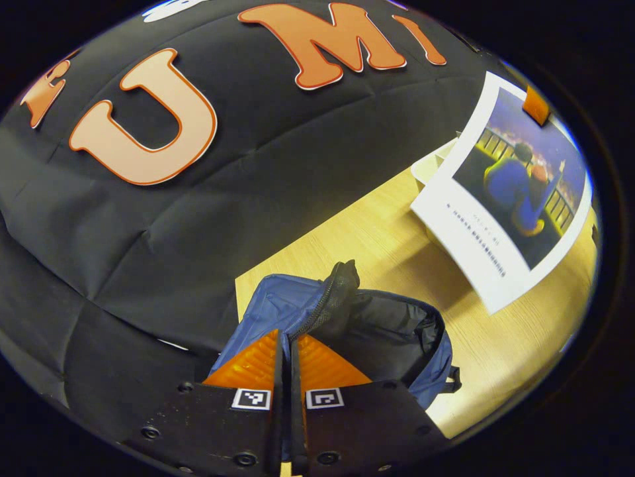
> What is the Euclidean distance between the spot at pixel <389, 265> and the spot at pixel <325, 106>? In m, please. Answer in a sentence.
Measured in 3D, the distance from the spot at pixel <389, 265> to the spot at pixel <325, 106> is 0.430 meters.
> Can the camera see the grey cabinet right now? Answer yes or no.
no
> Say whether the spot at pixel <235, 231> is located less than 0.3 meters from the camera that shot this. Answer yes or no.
no
